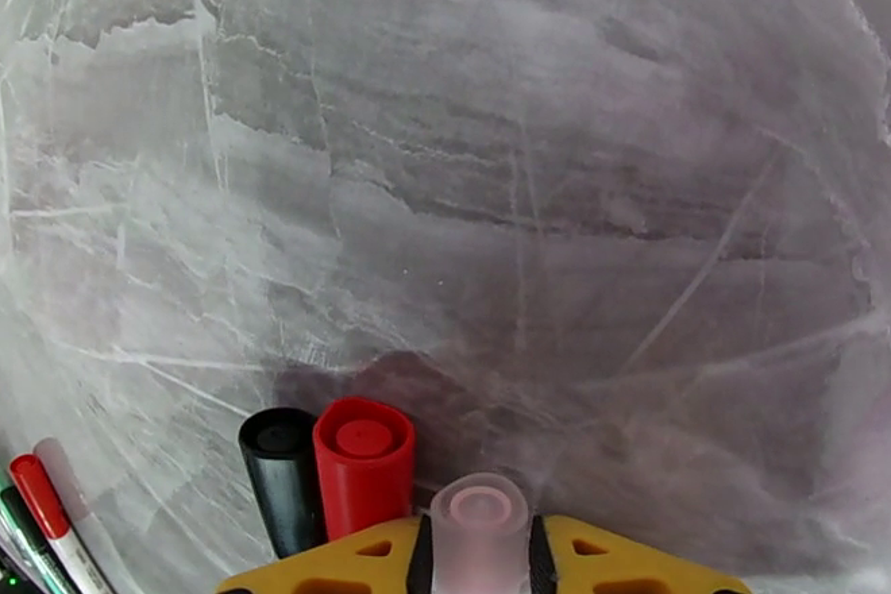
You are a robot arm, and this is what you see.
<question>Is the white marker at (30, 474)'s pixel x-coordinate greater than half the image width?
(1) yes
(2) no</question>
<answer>2</answer>
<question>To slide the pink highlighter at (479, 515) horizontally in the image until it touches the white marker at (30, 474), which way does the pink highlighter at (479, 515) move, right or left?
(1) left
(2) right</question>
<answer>1</answer>
